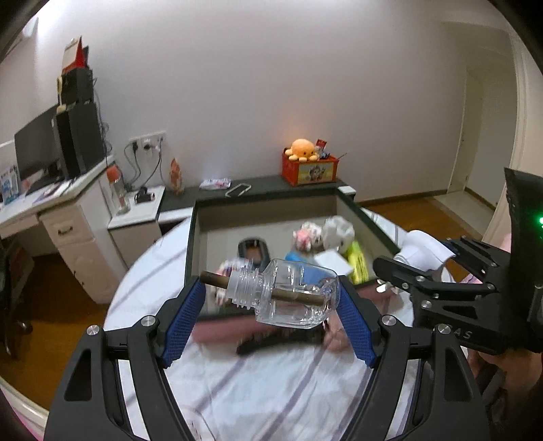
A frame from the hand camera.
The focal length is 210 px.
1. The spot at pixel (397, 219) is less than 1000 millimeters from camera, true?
Nope.
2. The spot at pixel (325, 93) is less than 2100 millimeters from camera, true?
Yep.
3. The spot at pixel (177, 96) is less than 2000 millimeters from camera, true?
Yep.
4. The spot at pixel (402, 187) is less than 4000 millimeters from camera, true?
Yep.
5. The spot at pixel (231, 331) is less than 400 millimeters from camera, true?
Yep.
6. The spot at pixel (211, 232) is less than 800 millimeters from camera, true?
Yep.
